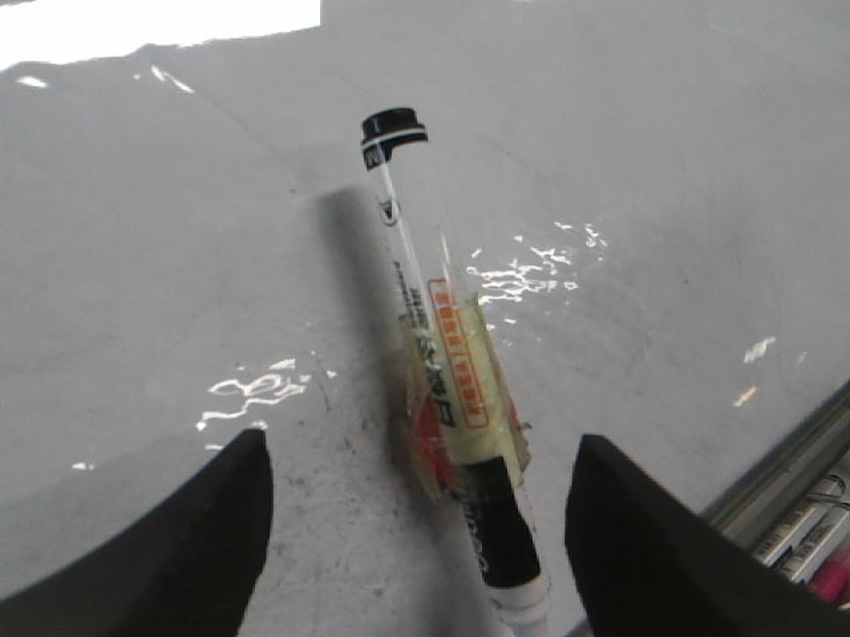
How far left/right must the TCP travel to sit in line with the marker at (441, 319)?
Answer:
It's 0.4 centimeters right.
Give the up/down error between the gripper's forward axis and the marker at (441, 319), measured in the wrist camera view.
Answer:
1.7 centimeters up.
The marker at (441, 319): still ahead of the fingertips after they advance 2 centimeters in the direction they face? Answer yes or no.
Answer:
Yes
